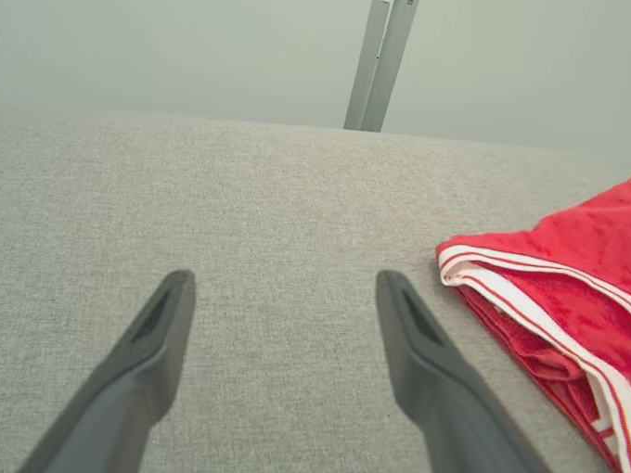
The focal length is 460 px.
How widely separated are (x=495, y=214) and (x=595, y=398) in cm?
17.2

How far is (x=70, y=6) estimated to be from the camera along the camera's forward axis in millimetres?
624

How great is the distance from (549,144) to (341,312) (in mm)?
858

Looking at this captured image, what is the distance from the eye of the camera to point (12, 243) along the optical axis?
0.243 m

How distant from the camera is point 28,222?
10.24 inches

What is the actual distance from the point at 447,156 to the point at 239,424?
0.370 metres

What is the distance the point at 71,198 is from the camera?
0.947ft

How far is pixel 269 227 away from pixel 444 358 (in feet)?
0.749

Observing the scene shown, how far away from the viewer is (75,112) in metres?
0.419

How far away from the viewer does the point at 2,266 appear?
228 millimetres

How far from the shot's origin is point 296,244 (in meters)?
0.291

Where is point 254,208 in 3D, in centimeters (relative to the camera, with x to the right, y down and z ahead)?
(-4.3, -2.0, 31.7)

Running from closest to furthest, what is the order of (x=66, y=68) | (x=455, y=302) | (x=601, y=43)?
(x=455, y=302) → (x=66, y=68) → (x=601, y=43)

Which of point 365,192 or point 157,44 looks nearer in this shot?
point 365,192

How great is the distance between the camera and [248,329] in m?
0.227

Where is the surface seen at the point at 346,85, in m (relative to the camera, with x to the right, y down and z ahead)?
(0.051, -0.255, 0.789)

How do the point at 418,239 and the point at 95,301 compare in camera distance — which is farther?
the point at 418,239
